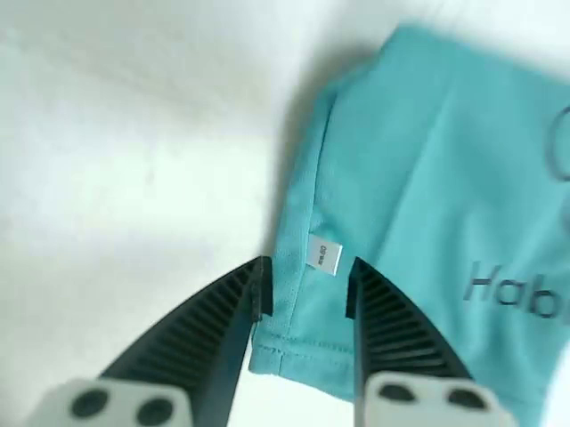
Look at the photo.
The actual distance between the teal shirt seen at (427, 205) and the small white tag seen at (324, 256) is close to 0.046 m.
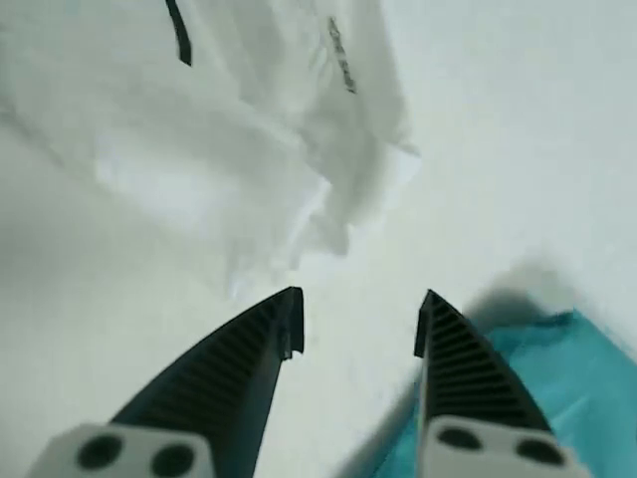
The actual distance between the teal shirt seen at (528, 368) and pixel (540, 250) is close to 0.055 m.
